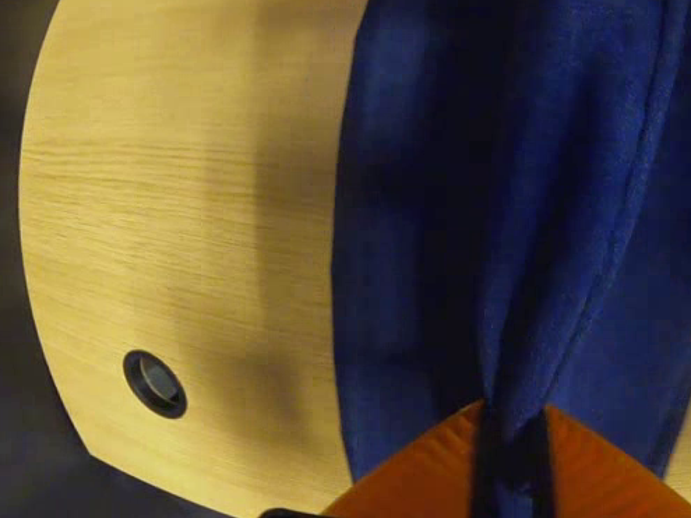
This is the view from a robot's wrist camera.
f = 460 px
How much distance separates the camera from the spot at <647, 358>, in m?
0.174 m from the camera.
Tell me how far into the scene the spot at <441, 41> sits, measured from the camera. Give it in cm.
16.8 cm from the camera.
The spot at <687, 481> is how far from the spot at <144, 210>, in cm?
My estimate is 38.8 cm.
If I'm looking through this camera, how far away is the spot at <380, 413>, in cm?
Its depth is about 22.2 cm.
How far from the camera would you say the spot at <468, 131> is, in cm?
17.2 cm or so.
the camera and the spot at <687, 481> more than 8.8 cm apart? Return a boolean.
true
